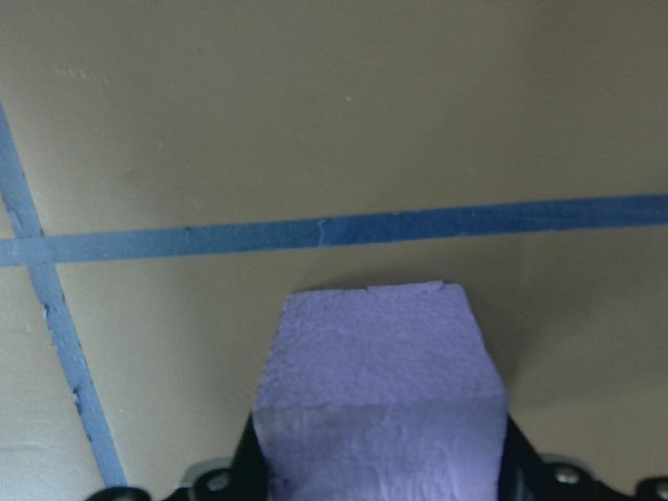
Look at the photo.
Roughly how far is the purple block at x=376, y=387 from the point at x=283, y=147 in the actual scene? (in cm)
around 7.5 cm
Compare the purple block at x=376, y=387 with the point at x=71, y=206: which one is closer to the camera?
the purple block at x=376, y=387
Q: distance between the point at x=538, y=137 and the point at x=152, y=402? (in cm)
around 16.5 cm
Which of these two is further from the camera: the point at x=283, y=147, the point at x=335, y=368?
the point at x=283, y=147
